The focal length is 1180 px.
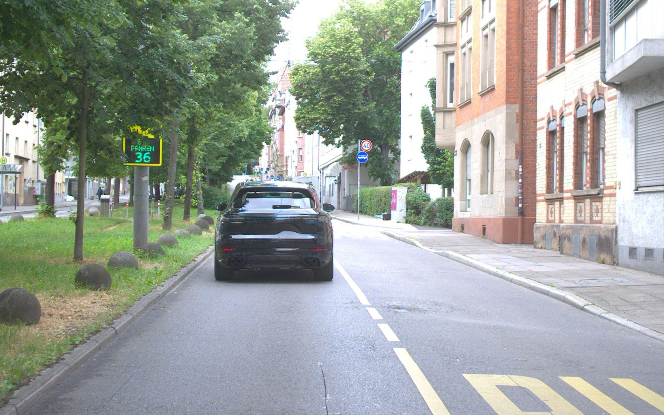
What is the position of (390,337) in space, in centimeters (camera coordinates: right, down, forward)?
(63, 139, 1231)

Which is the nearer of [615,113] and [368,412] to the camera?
[368,412]

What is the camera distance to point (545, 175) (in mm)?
34882

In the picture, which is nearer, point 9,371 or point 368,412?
point 368,412

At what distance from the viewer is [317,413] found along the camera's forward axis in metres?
8.19

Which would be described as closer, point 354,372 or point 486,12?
point 354,372

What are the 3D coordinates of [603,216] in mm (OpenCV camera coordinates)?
(5806, 280, 25096)

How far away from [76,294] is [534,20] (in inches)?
908

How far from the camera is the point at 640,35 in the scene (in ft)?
69.8

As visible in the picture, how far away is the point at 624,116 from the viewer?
77.4ft

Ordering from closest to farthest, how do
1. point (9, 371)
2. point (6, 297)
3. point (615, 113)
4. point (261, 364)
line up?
point (9, 371) < point (261, 364) < point (6, 297) < point (615, 113)

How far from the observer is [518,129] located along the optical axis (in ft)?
115

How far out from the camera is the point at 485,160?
40000 millimetres

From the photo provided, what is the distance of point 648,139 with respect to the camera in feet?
72.2

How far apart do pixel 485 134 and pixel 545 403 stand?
31.7 m

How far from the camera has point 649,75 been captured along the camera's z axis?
71.0 feet

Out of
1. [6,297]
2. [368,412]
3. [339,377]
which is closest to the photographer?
[368,412]

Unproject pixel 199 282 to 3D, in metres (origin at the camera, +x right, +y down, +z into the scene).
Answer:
(-2.11, 1.27, 19.19)

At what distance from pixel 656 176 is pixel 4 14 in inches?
497

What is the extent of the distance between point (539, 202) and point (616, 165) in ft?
35.6

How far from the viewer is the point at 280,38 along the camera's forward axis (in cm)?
3598

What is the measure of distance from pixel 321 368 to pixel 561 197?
20704mm

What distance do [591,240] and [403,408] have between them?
18.2 m
